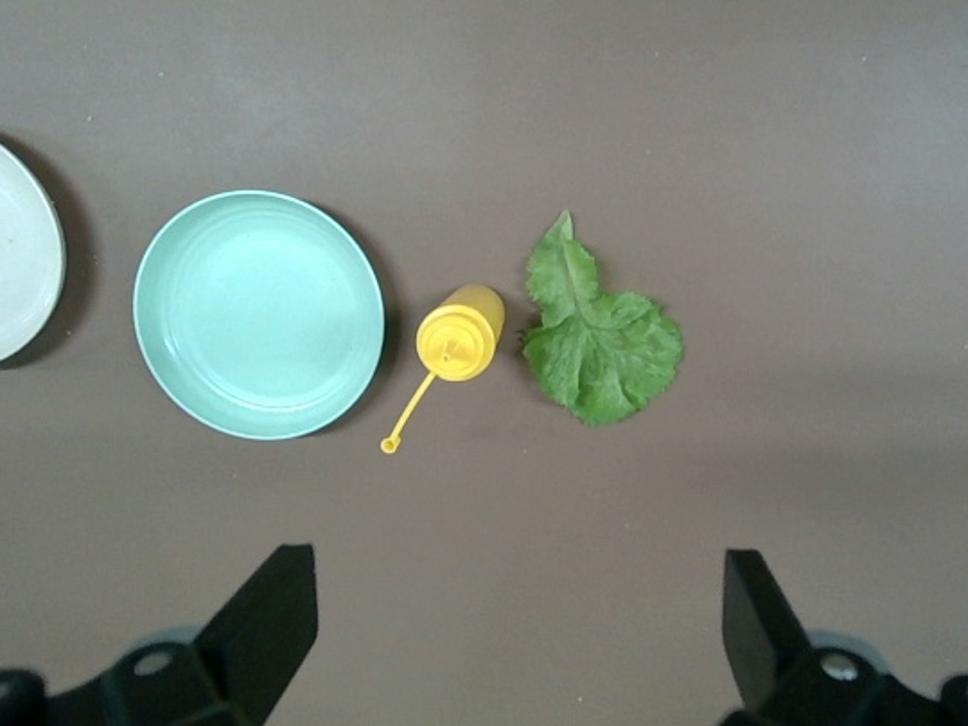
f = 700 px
Which direction, left or right as seen by the camera, moves the leaf @ column 606, row 353 horizontally farther from the yellow bottle @ column 457, row 336?
right
From the camera's view, is it untrue that the leaf @ column 606, row 353 is not to the left of the yellow bottle @ column 457, row 336?
no
